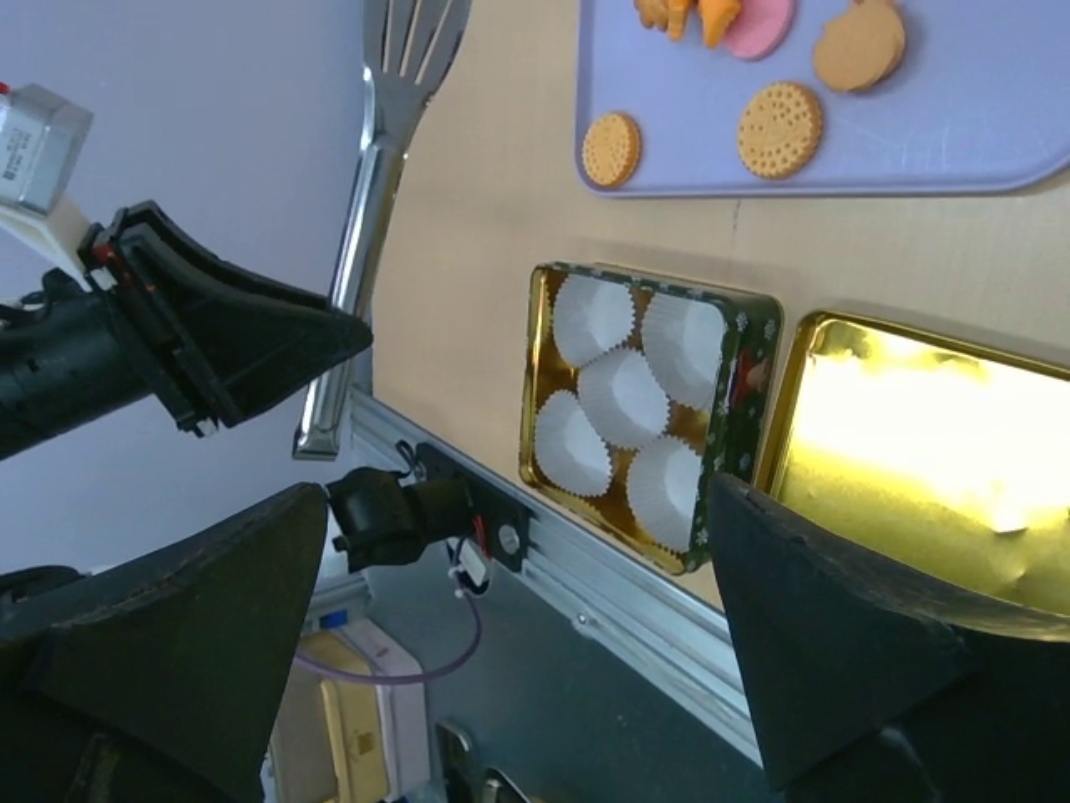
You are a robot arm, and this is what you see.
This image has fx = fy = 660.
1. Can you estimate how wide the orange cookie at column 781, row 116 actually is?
around 45mm
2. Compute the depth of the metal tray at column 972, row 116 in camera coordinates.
around 289mm
